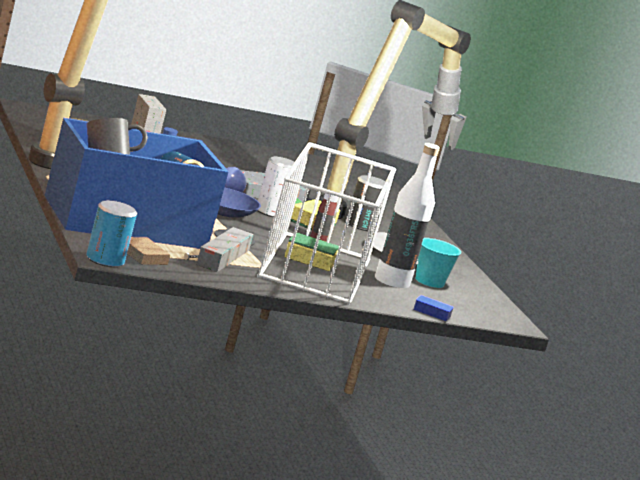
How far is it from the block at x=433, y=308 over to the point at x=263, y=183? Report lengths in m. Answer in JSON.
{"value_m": 0.6}
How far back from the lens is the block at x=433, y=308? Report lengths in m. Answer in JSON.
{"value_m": 3.9}
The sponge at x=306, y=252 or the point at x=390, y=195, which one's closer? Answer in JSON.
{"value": "sponge at x=306, y=252"}
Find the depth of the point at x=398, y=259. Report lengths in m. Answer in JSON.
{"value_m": 4.0}
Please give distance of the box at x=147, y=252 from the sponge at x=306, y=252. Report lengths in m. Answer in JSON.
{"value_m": 0.4}
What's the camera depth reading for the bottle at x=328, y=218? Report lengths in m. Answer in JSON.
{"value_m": 4.2}
